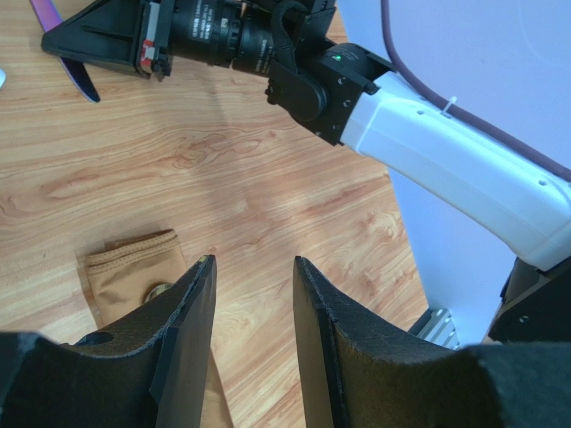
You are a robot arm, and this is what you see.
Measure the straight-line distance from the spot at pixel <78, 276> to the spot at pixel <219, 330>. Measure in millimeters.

154mm.

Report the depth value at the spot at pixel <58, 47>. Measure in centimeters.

30.5cm.

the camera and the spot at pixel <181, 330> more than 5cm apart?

Yes.

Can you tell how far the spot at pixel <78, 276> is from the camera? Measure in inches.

12.2in.

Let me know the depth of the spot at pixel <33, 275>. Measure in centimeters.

28.6cm.

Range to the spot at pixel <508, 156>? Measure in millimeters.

278mm.

